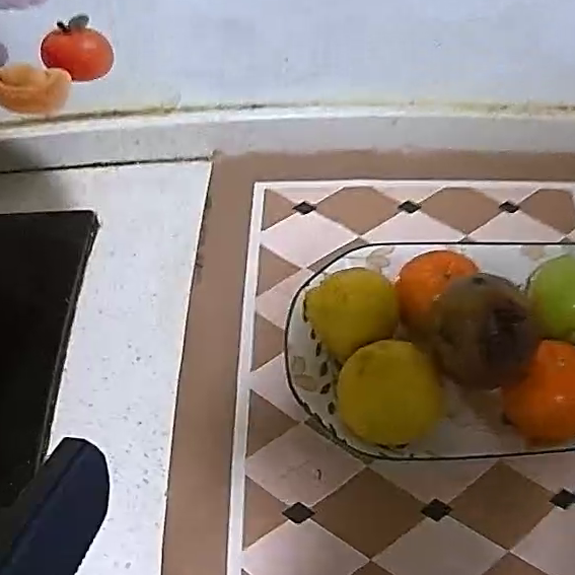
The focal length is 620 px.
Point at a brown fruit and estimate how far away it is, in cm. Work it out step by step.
Position in the image: (480, 330)
Opposite edges: (459, 279), (503, 384)
Size in the image = √((503 − 459)² + (384 − 279)²) = 114 px
Actual size ≈ 6.2 cm
Distance = focal length × actual size ÷ size in the image = 620 × 6.2 ÷ 114 = 33.7 cm
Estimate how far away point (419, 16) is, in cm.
43.5
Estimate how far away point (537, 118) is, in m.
0.50
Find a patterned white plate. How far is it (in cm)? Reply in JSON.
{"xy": [475, 426], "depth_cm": 38.0}
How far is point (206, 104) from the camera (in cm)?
50.1
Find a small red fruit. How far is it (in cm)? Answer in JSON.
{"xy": [74, 51], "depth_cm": 44.5}
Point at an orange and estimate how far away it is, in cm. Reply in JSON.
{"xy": [553, 403], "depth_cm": 34.3}
